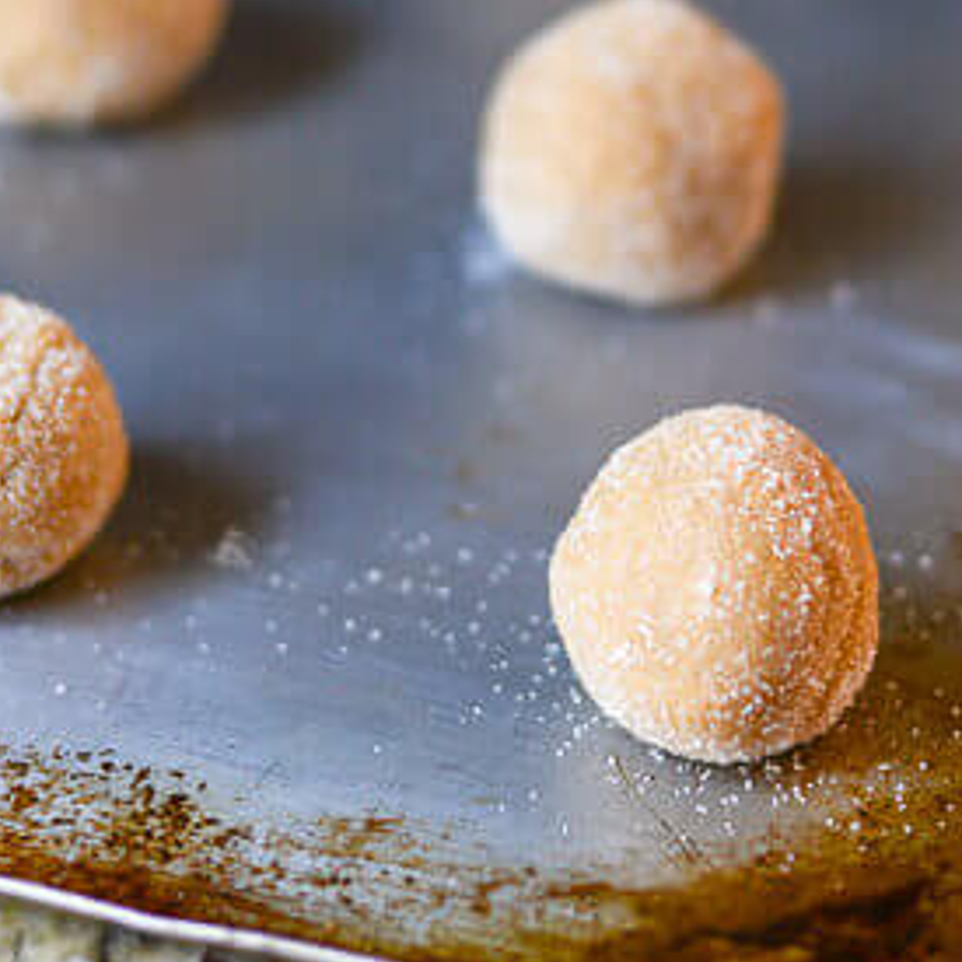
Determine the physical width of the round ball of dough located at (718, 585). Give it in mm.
33 mm.
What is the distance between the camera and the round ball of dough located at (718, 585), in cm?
42.1 cm.
